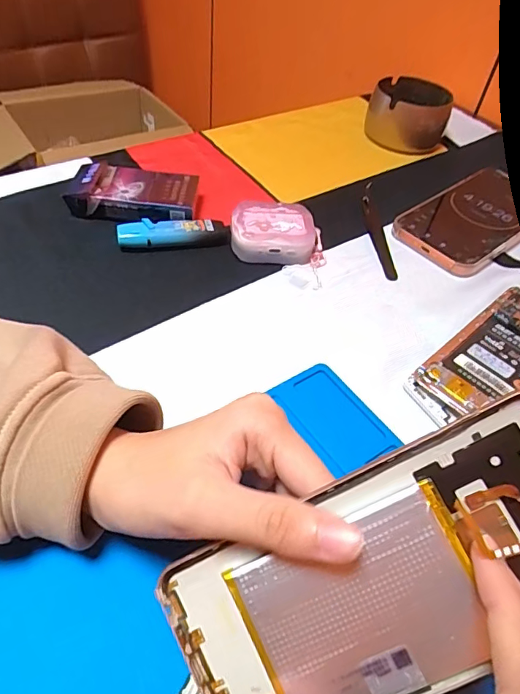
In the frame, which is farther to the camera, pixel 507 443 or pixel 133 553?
pixel 133 553

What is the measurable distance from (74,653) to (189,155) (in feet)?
1.402

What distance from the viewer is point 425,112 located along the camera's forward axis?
0.503 meters

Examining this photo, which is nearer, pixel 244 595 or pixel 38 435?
pixel 244 595

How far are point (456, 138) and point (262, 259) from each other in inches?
12.98

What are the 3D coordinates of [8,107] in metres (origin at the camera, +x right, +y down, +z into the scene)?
(-0.489, -0.467, 0.934)

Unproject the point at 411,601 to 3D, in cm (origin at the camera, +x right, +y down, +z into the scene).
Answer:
(5.1, 8.5, 16.1)

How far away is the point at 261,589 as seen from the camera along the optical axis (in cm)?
17.1

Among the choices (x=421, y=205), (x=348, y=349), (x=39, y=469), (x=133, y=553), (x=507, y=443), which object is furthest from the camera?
(x=421, y=205)

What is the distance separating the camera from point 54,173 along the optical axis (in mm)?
435

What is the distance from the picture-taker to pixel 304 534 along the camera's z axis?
15.6 centimetres

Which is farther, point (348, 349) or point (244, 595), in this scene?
point (348, 349)

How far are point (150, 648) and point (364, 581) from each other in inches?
3.97

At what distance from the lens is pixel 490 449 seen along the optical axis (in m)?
0.165

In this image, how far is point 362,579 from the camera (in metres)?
0.165

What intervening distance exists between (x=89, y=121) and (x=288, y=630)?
43.46 inches

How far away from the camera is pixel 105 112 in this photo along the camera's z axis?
3.367 feet

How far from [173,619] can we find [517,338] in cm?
28.1

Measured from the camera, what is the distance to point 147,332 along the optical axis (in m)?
0.319

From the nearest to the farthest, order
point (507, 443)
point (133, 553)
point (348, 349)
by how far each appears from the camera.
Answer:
1. point (507, 443)
2. point (133, 553)
3. point (348, 349)

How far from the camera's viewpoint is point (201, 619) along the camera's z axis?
17.9cm

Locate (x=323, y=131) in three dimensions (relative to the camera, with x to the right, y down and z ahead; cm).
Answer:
(7.2, -24.6, 54.9)

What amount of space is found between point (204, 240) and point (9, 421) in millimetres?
226
